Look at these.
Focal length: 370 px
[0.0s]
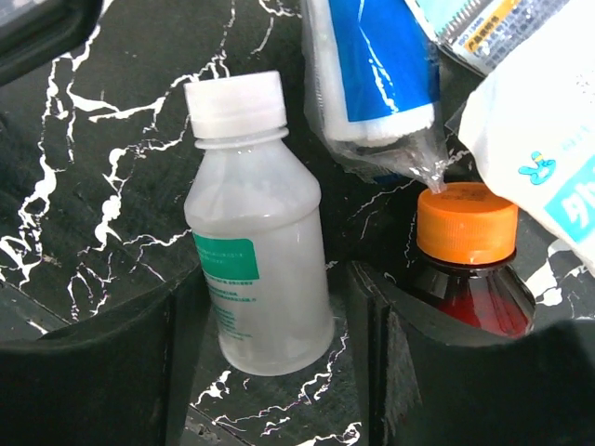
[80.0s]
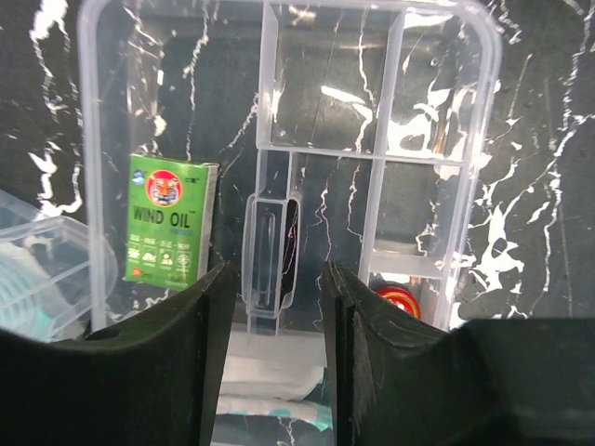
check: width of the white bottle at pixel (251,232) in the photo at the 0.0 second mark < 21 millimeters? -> Nope
